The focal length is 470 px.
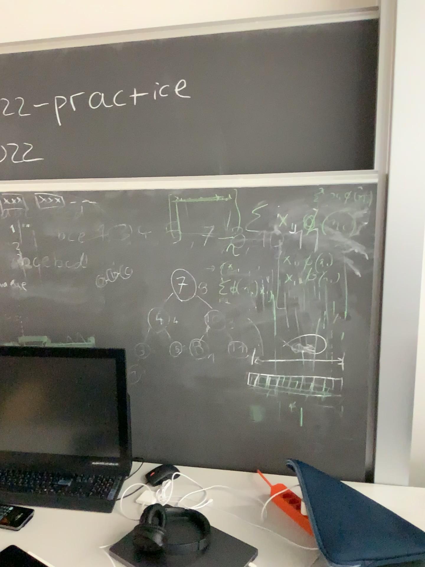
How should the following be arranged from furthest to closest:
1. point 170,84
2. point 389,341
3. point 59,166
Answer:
1. point 59,166
2. point 170,84
3. point 389,341

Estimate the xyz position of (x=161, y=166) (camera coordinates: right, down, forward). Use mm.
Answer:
(-162, -359, 1522)

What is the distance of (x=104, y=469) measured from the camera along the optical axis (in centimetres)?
140

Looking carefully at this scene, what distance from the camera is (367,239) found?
1322 mm

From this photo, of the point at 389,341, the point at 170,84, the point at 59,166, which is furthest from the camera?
the point at 59,166

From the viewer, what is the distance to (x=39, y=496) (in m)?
1.39

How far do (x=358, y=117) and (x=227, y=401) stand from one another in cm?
95

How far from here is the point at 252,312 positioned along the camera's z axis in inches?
56.4

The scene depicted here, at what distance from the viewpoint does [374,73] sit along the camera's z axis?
4.37 feet

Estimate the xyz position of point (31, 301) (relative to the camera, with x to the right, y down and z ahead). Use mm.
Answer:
(-608, 81, 1585)

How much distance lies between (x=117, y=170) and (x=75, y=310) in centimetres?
48

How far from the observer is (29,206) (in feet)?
4.99

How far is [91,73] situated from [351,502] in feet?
4.76

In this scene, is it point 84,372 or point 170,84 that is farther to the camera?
point 170,84

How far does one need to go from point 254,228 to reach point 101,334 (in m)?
0.61

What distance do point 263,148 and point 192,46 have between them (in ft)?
1.23

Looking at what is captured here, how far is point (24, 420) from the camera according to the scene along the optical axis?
1.41 metres

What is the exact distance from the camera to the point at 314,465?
4.87ft

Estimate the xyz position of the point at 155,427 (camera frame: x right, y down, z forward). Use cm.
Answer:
(-19, 50, 158)

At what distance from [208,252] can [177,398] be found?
498 mm

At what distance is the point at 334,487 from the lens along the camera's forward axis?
1.19 m

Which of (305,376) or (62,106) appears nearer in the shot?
(305,376)
